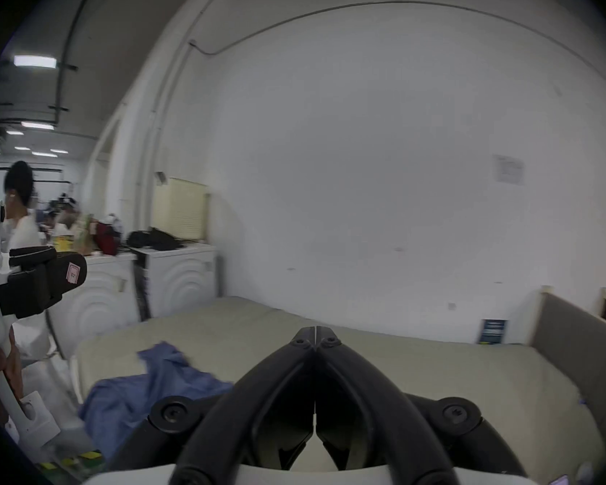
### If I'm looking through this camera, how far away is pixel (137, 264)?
around 95.4cm

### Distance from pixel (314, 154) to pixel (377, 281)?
around 84.3cm

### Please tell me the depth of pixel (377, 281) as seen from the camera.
around 106.2cm

